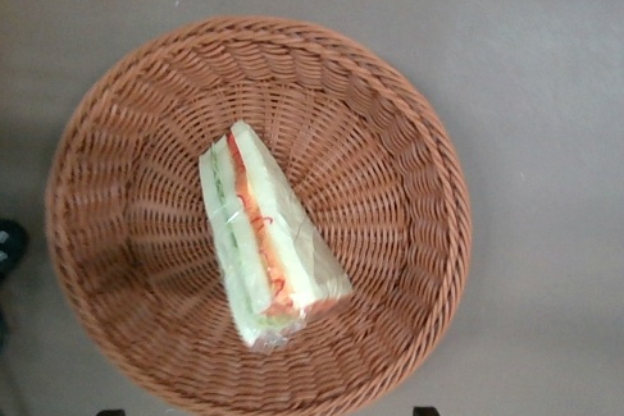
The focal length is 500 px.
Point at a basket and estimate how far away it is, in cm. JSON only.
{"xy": [133, 123], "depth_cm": 34.9}
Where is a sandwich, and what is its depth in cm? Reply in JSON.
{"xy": [263, 241], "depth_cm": 30.1}
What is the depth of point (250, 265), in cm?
29.5
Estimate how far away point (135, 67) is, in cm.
31.6
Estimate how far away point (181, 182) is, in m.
0.369
